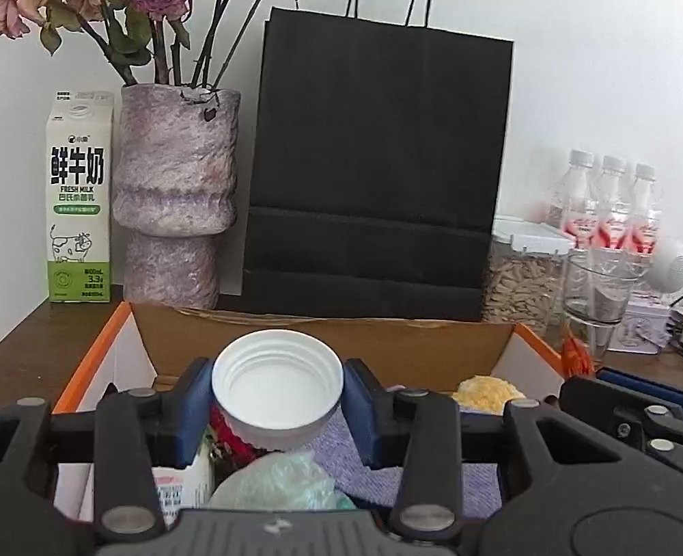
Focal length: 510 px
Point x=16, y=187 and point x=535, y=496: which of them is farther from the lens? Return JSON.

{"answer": "point x=16, y=187"}

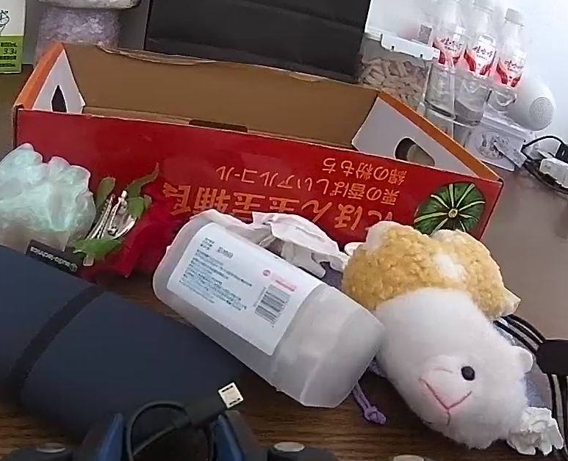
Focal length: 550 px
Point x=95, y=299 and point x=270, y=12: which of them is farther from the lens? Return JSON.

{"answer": "point x=270, y=12"}

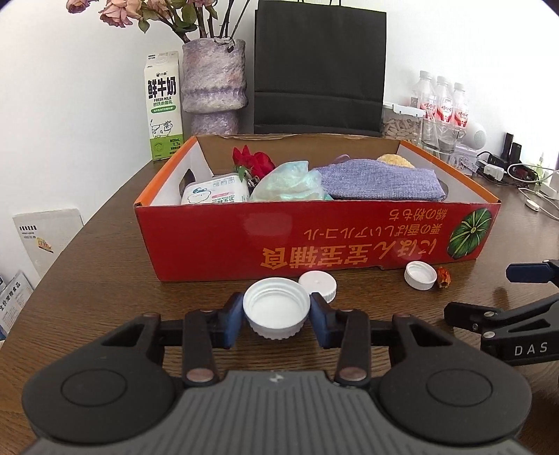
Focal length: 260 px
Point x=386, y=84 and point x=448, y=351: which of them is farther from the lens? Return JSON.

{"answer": "point x=386, y=84"}

